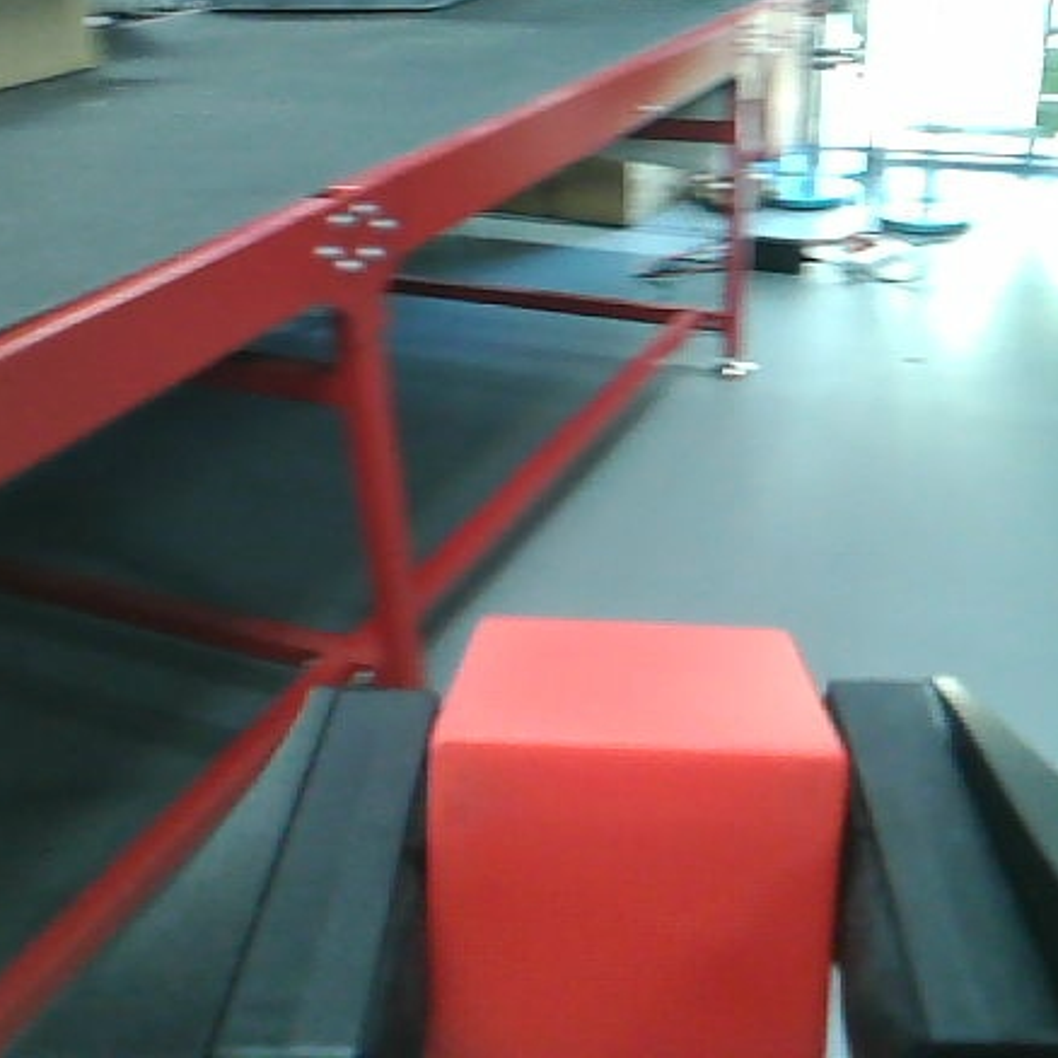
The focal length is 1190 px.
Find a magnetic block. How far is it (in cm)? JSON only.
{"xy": [643, 779], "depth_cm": 9.4}
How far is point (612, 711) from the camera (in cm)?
9.8
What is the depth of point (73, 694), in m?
1.728
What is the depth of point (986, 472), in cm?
221.5
